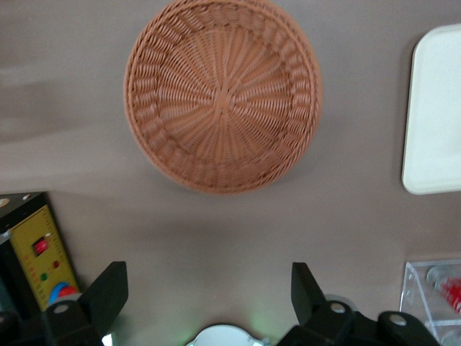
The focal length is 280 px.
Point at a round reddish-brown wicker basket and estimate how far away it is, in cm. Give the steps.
Pixel: (223, 82)
Edge pixels: (124, 96), (320, 96)
Size in pixels = 320 − 124 = 196 px
Real size ≈ 28.7 cm
Depth = focal length × real size / size in pixels = 280 × 28.7 / 196 = 41.0 cm
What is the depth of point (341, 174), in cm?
50.1
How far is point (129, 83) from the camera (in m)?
0.409
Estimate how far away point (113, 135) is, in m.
0.494
